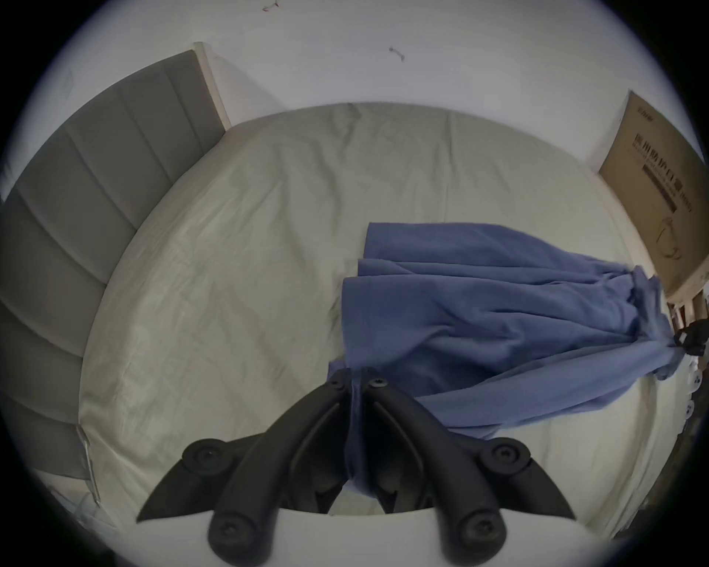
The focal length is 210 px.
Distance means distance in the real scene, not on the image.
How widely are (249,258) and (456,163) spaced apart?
12.51 inches

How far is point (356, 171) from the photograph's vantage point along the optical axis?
0.847 feet

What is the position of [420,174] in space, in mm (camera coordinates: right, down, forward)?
(89, -150, 251)

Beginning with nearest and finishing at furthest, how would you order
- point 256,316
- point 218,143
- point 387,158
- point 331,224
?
point 256,316, point 331,224, point 387,158, point 218,143

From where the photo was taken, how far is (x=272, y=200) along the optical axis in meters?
0.243

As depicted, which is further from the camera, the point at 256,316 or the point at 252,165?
the point at 252,165

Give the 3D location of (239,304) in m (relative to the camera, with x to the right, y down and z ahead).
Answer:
(-0.107, 0.018, 0.175)

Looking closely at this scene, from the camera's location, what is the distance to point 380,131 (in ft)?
1.081

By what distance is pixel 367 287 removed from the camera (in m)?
0.158

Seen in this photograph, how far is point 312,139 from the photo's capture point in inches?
12.99

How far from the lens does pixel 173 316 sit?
6.85 inches

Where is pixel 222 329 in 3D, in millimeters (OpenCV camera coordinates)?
(-120, 41, 165)

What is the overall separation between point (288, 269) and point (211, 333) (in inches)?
3.82

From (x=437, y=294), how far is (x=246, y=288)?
0.169 metres

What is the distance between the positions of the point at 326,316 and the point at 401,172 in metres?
0.215

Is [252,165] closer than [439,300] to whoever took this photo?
No

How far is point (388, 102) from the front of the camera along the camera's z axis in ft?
1.498

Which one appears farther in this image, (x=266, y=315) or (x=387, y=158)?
(x=387, y=158)

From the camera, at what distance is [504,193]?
0.230 metres

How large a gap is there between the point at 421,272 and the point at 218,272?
0.205 metres

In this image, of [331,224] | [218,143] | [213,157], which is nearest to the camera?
[331,224]

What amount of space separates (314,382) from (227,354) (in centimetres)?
8.2

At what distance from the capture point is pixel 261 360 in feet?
0.492
